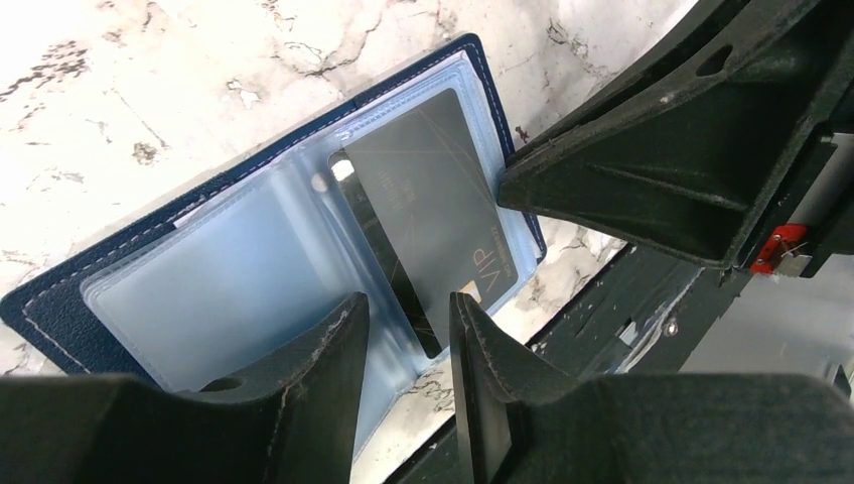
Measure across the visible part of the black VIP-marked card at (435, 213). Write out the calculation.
Actual span ≈ 8.2 cm
Opposite edges: (389, 123), (484, 307)
Span in pixels = √((484 − 389)² + (307 − 123)²) = 207 px
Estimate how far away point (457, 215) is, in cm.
16.7
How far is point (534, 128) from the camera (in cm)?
19.1
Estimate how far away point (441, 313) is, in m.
0.169
